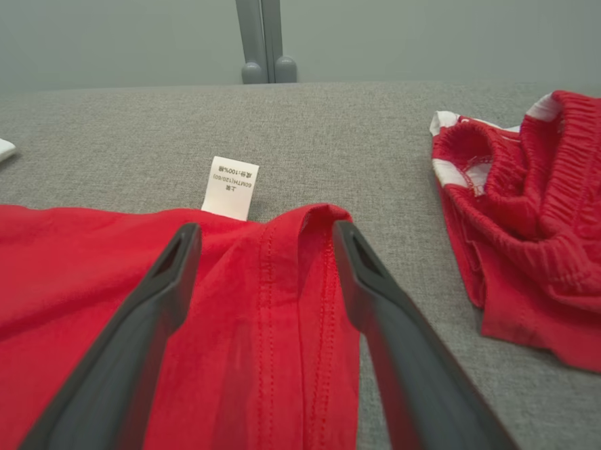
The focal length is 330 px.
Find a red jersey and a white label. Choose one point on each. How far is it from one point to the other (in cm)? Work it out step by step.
Red jersey: at (25, 281), depth ≈ 16.6 cm
White label: at (230, 188), depth ≈ 17.5 cm
Offset across the image ≈ 11.4 cm
Depth offset = 17.5 - 16.6 = 0.9 cm
Total distance = √(offset across the image² + depth offset²) = √(11.4² + 0.9²) = 11.4 cm
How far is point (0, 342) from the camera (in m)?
0.147
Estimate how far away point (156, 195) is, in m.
0.207
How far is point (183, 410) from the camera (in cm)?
12.6
